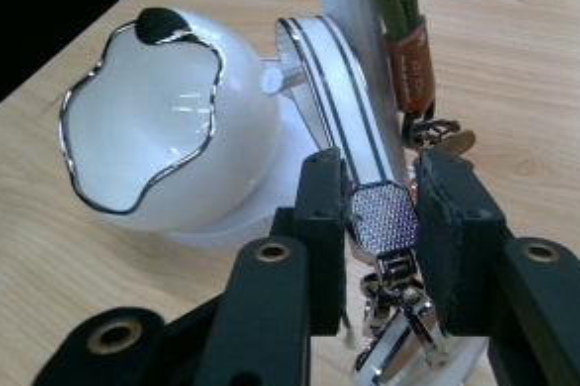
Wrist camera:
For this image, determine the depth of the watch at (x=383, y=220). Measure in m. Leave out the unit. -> 0.100
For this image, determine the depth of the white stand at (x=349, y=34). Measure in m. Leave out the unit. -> 0.142
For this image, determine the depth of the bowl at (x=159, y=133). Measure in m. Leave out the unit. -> 0.305
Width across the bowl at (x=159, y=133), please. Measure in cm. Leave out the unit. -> 12.6
